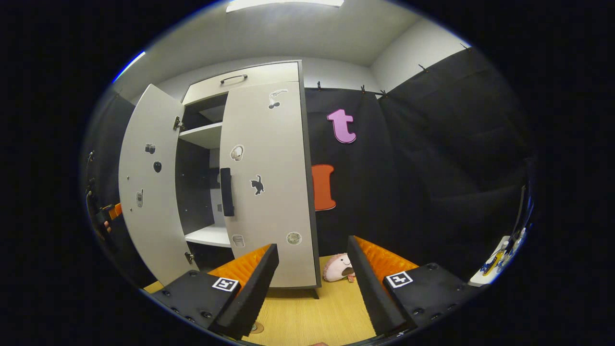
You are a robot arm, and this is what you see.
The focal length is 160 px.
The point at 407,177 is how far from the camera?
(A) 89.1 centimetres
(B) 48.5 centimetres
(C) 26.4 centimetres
(A)
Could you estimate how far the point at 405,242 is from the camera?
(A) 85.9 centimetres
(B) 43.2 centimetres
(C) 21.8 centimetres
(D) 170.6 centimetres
(A)
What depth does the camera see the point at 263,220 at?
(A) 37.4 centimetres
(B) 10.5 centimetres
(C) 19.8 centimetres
(A)
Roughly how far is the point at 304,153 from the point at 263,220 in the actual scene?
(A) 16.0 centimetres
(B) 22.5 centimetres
(B)
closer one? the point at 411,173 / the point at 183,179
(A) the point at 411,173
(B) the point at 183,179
(B)
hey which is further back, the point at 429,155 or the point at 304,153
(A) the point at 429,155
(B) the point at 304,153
(A)
